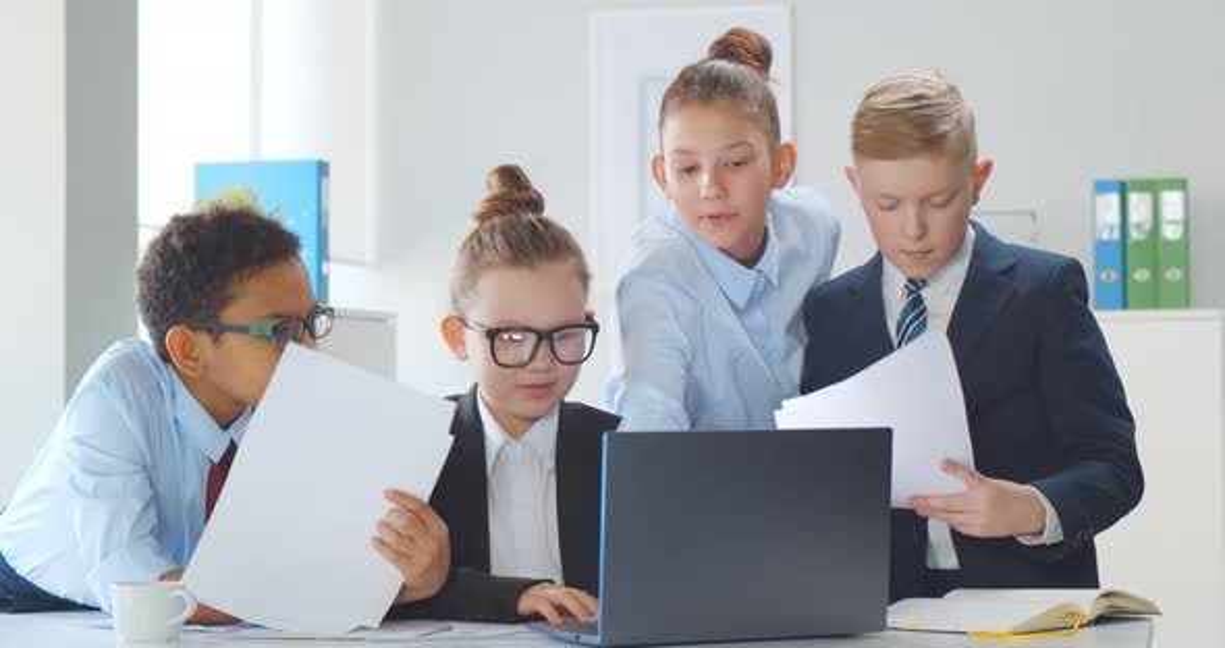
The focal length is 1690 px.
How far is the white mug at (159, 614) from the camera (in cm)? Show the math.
Opposite edges: (112, 608), (197, 608)
Real span ≈ 8.8 cm
Apparent span = 197 - 112 = 85 px
Distance = focal length * real span / apparent span = 1690 * 8.8 / 85 = 175.0 cm
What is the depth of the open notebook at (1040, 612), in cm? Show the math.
Opposite edges: (886, 612), (1162, 612)
Real span ≈ 30.4 cm
Apparent span = 1162 - 886 = 276 px
Distance = focal length * real span / apparent span = 1690 * 30.4 / 276 = 186.1 cm
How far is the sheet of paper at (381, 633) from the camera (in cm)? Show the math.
Opposite edges: (185, 630), (535, 630)
Real span ≈ 38.1 cm
Apparent span = 535 - 185 = 350 px
Distance = focal length * real span / apparent span = 1690 * 38.1 / 350 = 184.0 cm
